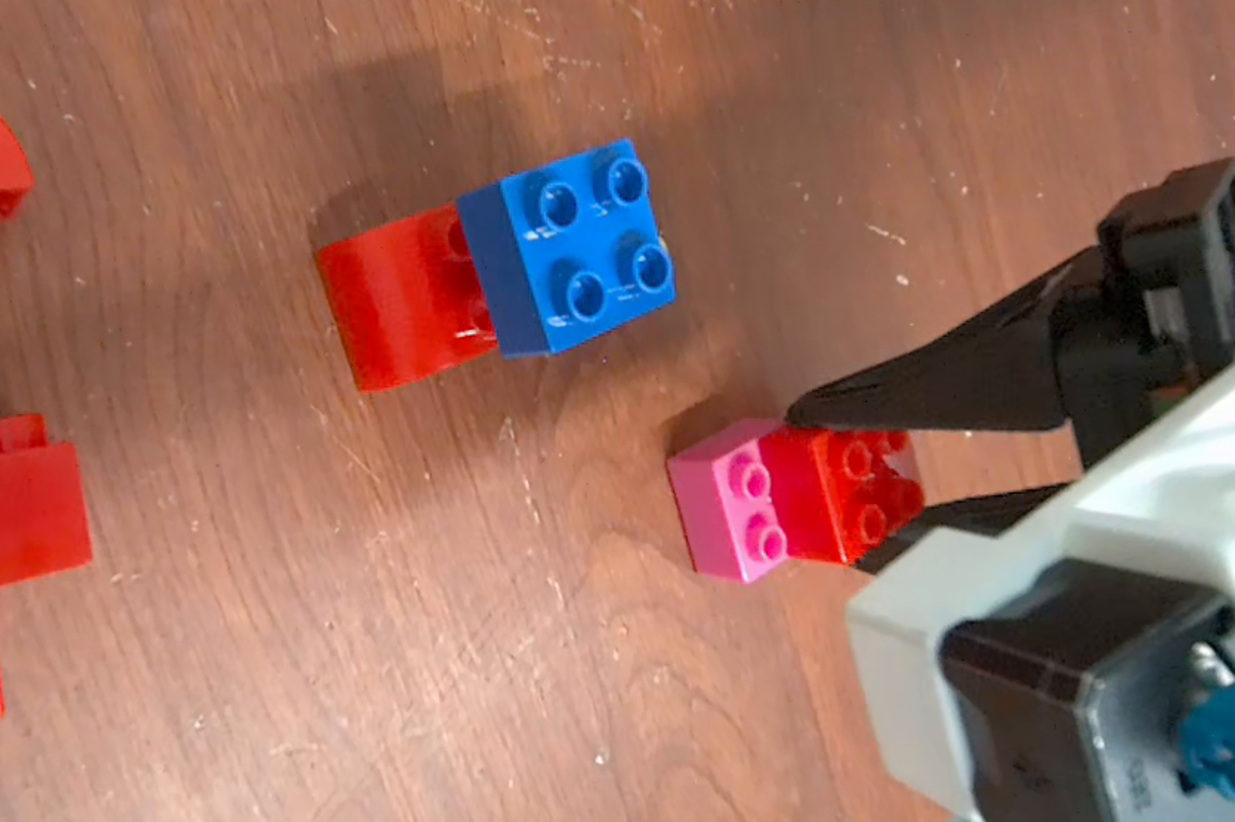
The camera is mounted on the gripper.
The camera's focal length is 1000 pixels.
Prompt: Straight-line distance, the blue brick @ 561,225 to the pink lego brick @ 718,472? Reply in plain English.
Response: Between the blue brick @ 561,225 and the pink lego brick @ 718,472, the distance is 0.10m.

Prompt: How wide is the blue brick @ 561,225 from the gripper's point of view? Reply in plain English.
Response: Measured across, the blue brick @ 561,225 comes to 0.04m.

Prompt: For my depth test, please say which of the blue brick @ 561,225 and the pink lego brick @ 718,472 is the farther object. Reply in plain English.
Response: In terms of distance to the camera, between the blue brick @ 561,225 and the pink lego brick @ 718,472 the larger belongs to the pink lego brick.

